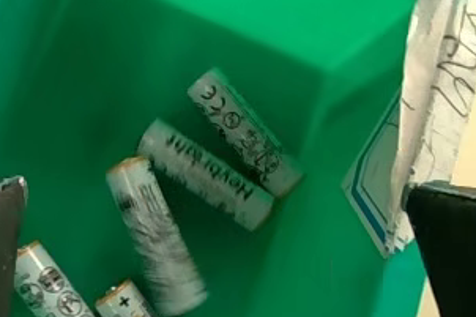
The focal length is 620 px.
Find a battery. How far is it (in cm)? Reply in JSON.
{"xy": [178, 289], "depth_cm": 18.7}
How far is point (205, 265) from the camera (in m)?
0.202
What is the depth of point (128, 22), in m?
0.212
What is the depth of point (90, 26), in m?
0.210
